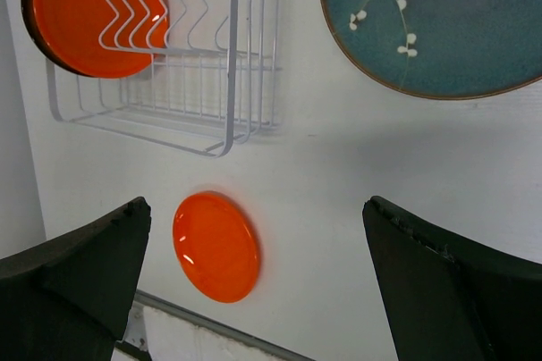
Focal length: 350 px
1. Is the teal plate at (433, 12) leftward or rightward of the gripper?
Right
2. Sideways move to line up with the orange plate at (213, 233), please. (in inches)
Left 2.3 inches
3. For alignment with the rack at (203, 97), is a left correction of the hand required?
Yep
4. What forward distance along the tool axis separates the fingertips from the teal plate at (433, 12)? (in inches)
6.9 inches
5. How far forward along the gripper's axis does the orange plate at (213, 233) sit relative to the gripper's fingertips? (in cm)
14.8 centimetres
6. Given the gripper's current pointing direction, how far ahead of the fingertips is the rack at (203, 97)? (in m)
0.268 metres
